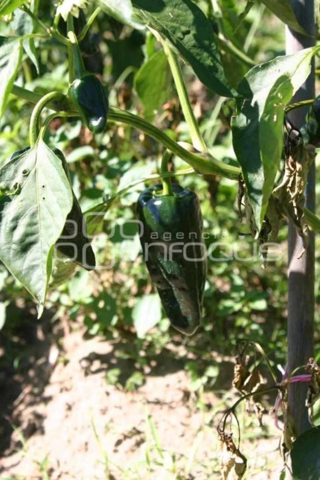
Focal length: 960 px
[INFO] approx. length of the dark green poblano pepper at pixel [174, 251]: 12.0cm
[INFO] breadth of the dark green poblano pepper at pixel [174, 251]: 4.7cm
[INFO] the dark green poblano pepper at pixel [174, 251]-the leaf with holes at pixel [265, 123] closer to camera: the leaf with holes
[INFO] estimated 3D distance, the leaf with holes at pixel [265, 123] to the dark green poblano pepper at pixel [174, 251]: 21.3cm
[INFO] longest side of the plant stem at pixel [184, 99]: 8.4cm
